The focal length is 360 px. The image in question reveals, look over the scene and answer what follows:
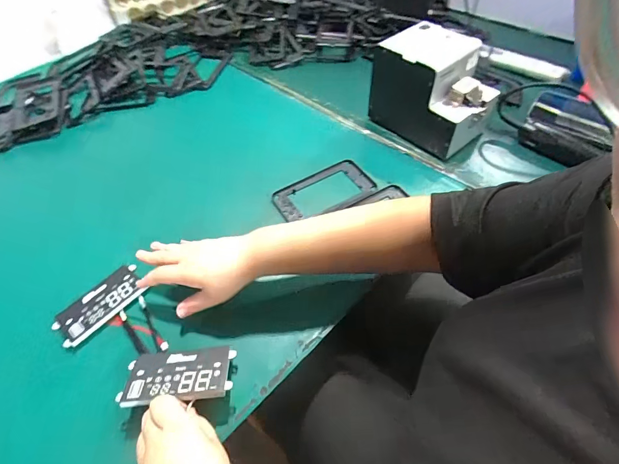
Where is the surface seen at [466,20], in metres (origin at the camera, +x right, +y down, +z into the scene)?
(0.401, -0.543, 0.931)

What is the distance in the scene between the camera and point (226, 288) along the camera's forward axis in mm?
423

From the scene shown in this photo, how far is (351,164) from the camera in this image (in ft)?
2.034

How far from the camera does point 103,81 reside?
0.828 m

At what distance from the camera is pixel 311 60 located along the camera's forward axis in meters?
0.852

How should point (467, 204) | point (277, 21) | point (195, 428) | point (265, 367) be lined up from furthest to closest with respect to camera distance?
point (277, 21) → point (265, 367) → point (467, 204) → point (195, 428)

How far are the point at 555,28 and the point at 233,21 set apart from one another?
893mm

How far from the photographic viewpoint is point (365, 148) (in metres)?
0.670

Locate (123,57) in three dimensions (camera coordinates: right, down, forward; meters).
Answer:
(-0.452, -0.425, 0.885)

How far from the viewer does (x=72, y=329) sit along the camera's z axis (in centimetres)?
46.0

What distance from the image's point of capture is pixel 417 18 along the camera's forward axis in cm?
94.9

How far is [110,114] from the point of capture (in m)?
0.796

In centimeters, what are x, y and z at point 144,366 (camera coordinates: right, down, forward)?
(-18.5, 15.1, 40.7)

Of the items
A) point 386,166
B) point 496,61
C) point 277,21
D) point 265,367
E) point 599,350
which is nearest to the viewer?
point 599,350

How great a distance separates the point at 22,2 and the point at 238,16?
2.163 ft

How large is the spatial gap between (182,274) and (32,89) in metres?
0.741

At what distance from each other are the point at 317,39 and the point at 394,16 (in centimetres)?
21.6

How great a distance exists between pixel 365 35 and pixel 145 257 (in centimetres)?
74.4

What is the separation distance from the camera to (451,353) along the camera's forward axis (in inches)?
12.89

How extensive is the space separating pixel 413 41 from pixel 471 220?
1.388 ft

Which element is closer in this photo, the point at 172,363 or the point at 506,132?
the point at 172,363

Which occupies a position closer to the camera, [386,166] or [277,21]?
[386,166]
